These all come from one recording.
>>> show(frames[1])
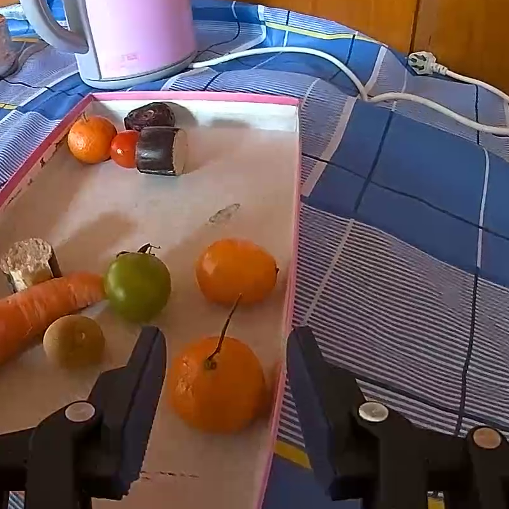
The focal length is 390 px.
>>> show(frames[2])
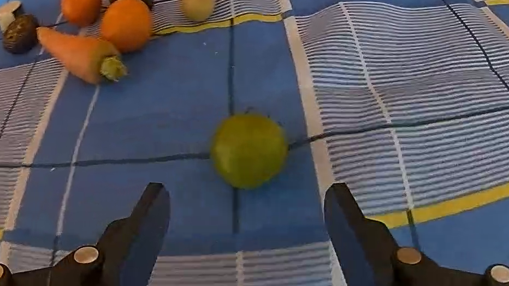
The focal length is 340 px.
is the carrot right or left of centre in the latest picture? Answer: Left
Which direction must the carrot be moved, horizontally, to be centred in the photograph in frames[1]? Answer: Right
